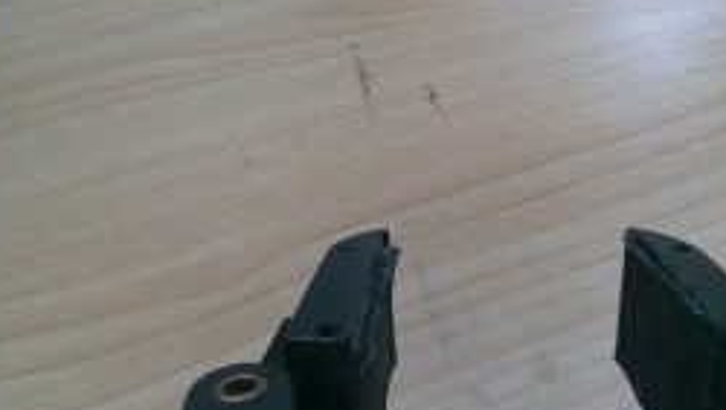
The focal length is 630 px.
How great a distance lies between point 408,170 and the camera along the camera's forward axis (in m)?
0.193

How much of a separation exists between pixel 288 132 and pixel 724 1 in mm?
159

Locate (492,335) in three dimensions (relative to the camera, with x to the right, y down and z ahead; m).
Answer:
(0.032, 0.032, 0.152)

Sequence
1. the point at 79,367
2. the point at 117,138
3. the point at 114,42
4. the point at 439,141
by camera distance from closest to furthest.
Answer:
the point at 79,367, the point at 439,141, the point at 117,138, the point at 114,42

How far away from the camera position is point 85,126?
0.238m

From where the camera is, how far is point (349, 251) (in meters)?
0.096

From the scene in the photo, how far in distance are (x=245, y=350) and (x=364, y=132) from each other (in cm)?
8.0

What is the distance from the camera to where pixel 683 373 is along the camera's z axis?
77mm

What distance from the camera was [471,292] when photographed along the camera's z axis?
161 mm

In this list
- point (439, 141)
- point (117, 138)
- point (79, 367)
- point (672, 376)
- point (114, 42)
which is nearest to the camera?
point (672, 376)

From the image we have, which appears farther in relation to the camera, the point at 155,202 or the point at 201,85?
the point at 201,85

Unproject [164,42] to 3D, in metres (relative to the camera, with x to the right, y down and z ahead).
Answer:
(-0.076, -0.063, 0.262)

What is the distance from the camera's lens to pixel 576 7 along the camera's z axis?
0.740 ft

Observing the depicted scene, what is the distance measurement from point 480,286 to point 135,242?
0.344 feet

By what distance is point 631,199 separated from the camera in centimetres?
16.8

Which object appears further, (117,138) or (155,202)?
(117,138)

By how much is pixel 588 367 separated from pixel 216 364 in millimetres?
93

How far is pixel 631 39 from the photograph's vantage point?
0.209 m

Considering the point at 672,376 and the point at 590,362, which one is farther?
the point at 590,362

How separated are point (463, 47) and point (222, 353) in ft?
0.430

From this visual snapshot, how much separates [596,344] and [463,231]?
0.049m

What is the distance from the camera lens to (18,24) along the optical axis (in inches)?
11.48

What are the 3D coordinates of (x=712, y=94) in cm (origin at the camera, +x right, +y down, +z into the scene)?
(10.9, -3.5, 18.6)
